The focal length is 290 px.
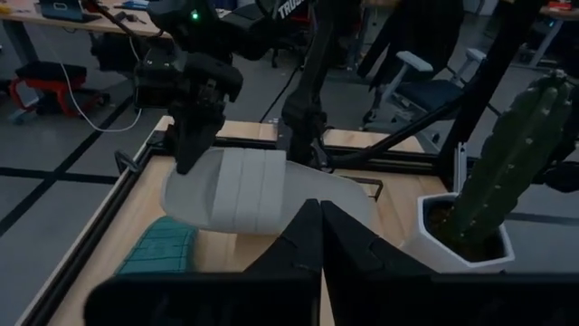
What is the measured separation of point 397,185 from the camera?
28.21 inches

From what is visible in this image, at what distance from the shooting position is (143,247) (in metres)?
0.439

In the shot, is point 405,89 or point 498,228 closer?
point 498,228

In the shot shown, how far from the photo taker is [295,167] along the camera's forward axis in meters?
0.371

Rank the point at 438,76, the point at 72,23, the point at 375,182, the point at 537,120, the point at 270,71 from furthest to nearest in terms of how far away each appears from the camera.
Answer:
the point at 270,71 → the point at 438,76 → the point at 72,23 → the point at 375,182 → the point at 537,120

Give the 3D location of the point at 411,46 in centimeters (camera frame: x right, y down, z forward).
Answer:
(89.0, -88.6, 216.8)

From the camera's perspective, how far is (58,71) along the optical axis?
2663mm

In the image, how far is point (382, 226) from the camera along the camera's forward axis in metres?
0.604

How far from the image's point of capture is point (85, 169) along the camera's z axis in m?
2.082

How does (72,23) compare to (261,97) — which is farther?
(261,97)

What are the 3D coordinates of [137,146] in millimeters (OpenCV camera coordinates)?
(-1244, -157, 2359)

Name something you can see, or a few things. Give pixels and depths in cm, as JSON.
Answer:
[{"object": "teal slide", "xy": [163, 249], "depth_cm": 43.3}, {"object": "grey slide", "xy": [253, 189], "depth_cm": 32.9}, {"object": "cactus", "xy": [511, 155], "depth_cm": 33.8}]

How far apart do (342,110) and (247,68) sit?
1.471 m

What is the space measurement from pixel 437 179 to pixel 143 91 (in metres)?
0.696

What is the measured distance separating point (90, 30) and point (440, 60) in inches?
99.16

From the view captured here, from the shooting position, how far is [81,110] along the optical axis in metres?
2.714

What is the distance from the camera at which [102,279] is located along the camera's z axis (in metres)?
0.460

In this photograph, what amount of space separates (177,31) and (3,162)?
2.585 m
